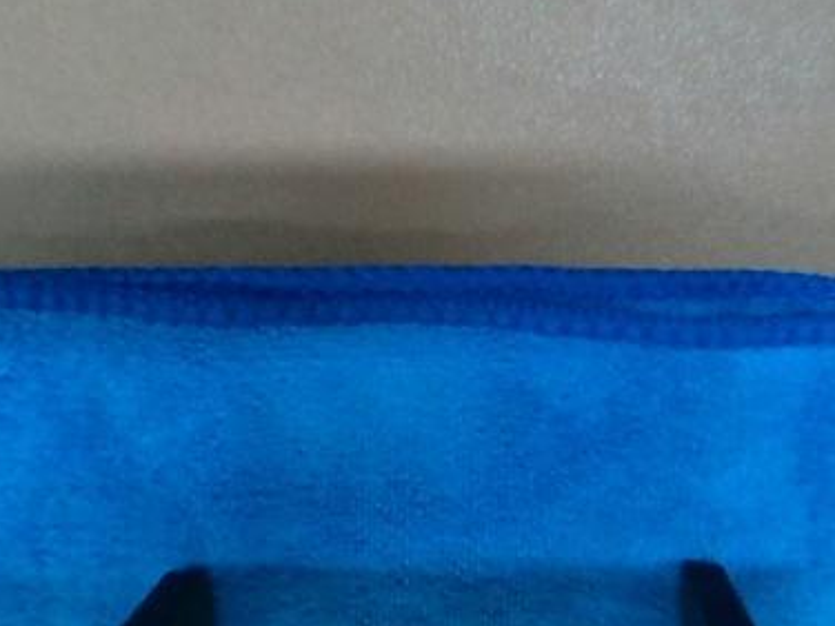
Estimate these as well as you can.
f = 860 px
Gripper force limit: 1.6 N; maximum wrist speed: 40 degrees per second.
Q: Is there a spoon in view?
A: No, there is no spoon in view.
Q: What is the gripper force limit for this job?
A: The gripper force limit is 1.6 N.
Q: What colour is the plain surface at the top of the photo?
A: The surface is a greyish beige.
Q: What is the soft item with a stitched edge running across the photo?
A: It looks like a cloth or towel.
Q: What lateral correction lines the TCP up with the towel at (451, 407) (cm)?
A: Right by 0.2 centimeters.
